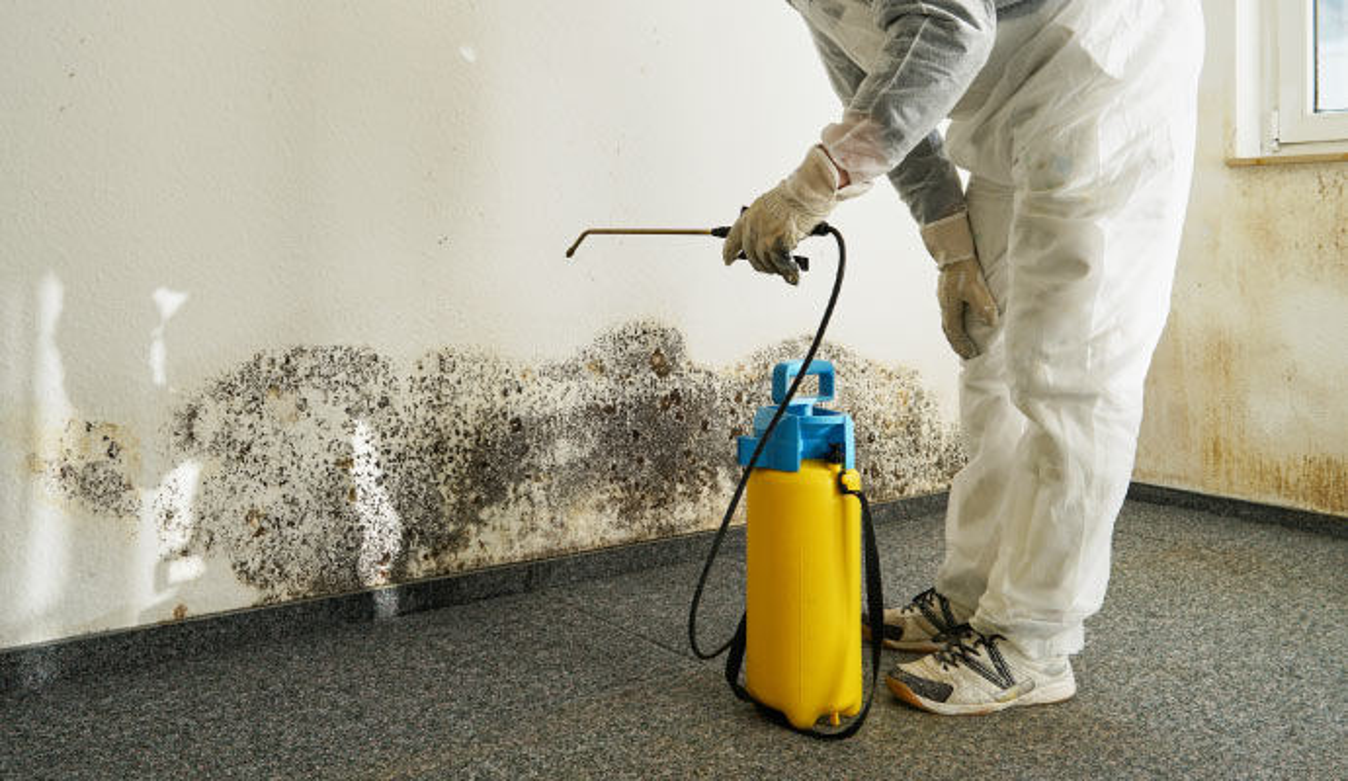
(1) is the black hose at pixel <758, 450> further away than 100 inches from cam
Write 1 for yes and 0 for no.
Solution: 0
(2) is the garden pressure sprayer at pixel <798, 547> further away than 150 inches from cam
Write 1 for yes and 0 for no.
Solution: 0
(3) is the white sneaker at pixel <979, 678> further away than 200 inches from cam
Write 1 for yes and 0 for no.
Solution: 0
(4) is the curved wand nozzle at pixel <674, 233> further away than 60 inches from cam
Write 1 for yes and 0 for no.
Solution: 1
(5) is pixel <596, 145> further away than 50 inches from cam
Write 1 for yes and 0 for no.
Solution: 1
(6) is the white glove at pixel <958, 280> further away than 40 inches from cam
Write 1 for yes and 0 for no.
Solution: 1
